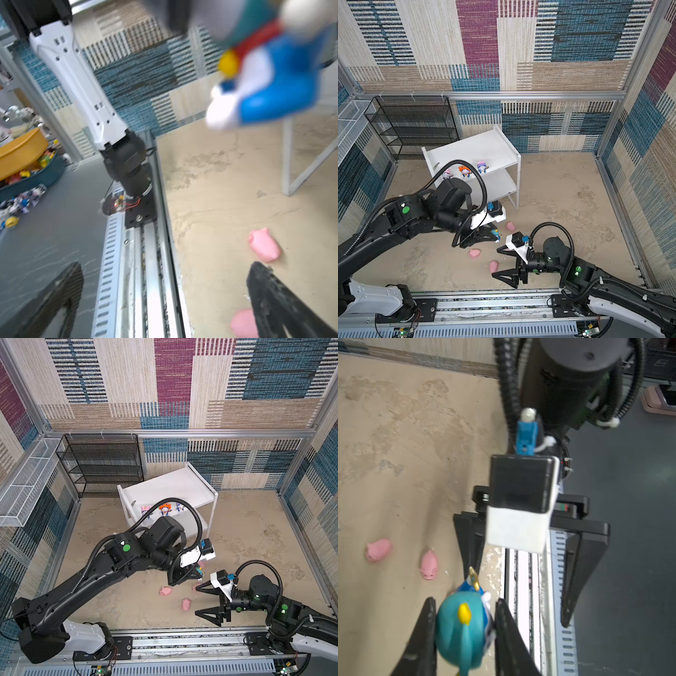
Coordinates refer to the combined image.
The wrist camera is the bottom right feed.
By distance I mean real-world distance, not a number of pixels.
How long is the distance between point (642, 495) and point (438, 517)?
19.58 inches

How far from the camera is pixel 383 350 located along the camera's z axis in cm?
50.7

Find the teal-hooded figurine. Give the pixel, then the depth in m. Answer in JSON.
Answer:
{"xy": [462, 627], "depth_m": 0.076}

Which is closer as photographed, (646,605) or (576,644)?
(576,644)

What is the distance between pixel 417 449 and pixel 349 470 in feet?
0.512

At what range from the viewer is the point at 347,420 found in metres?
0.397

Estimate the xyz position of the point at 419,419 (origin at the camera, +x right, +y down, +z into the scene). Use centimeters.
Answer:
(-22.5, -21.1, 44.7)

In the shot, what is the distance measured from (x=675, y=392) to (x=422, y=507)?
0.766 metres

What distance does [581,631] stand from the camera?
0.397 m

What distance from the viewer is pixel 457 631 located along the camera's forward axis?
7.5cm

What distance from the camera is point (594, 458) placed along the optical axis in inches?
21.05

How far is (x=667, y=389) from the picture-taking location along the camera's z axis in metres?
0.626

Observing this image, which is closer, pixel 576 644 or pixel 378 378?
pixel 576 644

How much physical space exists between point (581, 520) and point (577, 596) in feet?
0.191

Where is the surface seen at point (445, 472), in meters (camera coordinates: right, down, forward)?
(-0.147, -0.075, 0.422)

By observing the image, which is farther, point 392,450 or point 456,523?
point 392,450

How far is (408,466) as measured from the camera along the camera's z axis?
0.403 metres

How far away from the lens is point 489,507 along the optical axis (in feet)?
0.328
